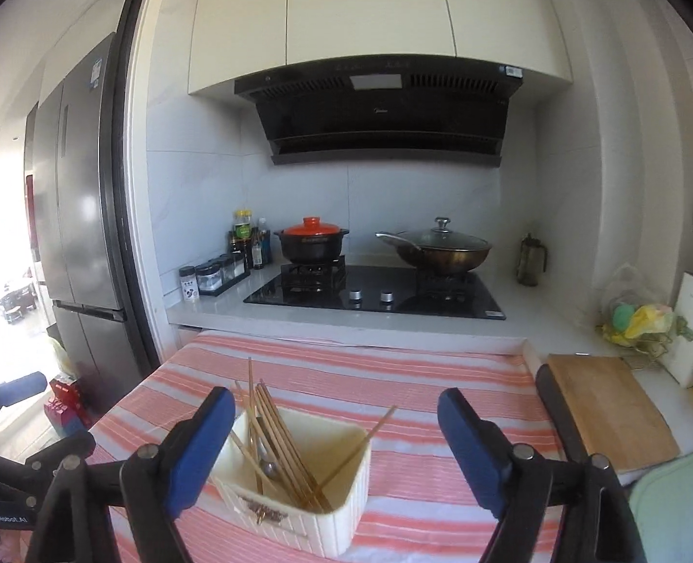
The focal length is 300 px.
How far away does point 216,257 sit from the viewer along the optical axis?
1088 millimetres

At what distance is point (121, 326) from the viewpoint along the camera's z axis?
0.823 m

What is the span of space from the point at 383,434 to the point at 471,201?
3.177 ft

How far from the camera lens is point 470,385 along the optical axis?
0.547 m

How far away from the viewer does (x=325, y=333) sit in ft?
2.357

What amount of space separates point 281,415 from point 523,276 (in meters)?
1.039

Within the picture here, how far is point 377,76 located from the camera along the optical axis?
0.742 m

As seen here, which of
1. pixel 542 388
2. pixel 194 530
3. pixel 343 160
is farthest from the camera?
pixel 343 160

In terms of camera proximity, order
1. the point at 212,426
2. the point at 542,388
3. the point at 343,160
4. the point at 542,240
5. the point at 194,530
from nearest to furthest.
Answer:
the point at 212,426 < the point at 194,530 < the point at 542,388 < the point at 542,240 < the point at 343,160

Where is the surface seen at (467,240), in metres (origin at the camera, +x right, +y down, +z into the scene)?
(0.367, -0.128, 0.847)

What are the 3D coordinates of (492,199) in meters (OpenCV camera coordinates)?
(0.583, -0.334, 1.063)

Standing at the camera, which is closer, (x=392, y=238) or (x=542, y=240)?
(x=392, y=238)

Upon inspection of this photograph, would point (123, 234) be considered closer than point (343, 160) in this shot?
Yes

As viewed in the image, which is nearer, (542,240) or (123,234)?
(123,234)

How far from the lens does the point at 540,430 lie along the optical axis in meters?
0.400

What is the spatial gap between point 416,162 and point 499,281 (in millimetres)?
555

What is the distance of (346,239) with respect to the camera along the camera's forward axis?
4.078 feet

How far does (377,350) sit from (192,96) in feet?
3.442

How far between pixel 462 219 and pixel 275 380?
36.63 inches

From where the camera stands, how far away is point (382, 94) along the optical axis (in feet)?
2.796

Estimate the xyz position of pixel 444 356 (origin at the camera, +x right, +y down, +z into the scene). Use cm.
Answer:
(22.9, 17.1, 65.0)

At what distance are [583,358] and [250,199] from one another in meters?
1.337

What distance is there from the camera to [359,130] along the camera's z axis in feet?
3.166
